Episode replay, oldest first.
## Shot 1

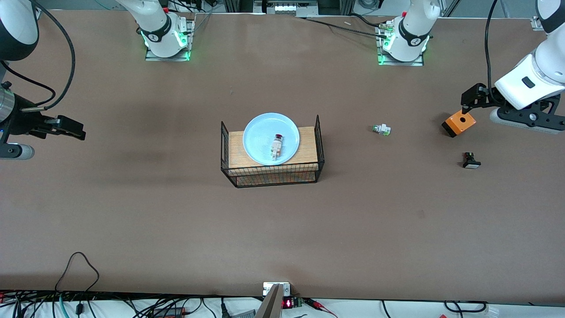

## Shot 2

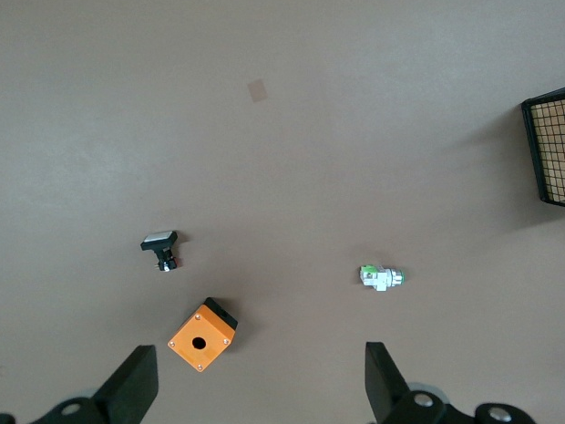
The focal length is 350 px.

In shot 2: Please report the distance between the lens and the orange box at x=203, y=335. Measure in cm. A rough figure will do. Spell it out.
Fifty-four centimetres
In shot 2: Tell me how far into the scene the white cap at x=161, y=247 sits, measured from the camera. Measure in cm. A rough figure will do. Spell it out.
Fifty-five centimetres
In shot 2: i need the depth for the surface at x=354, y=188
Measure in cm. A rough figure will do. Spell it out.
Fifty-five centimetres
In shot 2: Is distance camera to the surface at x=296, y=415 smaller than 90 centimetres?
Yes
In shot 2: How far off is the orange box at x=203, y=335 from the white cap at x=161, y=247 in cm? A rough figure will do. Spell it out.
Fifteen centimetres
